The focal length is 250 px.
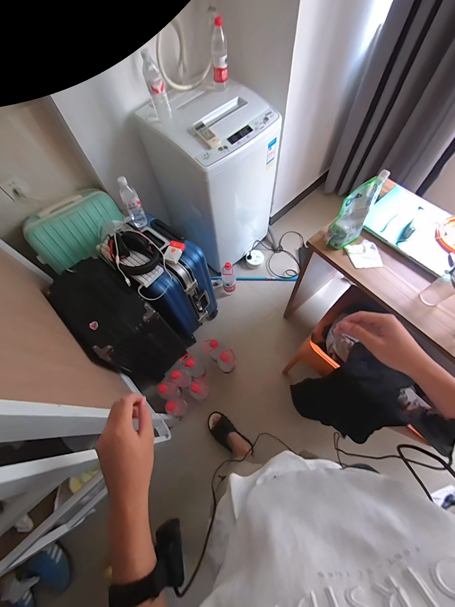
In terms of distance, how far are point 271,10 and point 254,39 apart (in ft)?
0.36

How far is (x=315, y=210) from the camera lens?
2.21m

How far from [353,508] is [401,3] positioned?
1.97 meters

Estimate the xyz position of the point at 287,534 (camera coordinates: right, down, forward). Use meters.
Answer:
(0.066, 0.256, 0.281)

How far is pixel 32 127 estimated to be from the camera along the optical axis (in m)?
1.09

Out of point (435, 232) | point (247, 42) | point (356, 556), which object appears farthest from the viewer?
point (247, 42)

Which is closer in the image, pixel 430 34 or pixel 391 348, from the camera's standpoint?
pixel 391 348

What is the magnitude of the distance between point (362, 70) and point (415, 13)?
0.933ft

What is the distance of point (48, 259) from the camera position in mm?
1236

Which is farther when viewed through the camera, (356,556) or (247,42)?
(247,42)

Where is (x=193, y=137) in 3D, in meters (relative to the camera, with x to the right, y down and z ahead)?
(-0.146, -0.706, 1.078)

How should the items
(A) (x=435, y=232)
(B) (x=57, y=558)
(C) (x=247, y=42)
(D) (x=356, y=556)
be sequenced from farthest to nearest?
(B) (x=57, y=558)
(C) (x=247, y=42)
(A) (x=435, y=232)
(D) (x=356, y=556)

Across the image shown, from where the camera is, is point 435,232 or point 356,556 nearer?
point 356,556

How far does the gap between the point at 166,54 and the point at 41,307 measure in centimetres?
124.3

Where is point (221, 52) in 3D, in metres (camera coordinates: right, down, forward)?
(-0.025, -1.052, 1.062)

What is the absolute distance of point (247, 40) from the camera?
108.7 cm

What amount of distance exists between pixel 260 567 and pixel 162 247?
99.4cm

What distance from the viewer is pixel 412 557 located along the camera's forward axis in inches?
8.11

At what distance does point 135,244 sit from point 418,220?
1.06 metres

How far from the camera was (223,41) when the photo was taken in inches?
40.76

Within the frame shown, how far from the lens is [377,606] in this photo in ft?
0.59

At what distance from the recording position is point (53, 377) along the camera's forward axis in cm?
65.2

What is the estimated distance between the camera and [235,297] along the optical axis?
69.42 inches
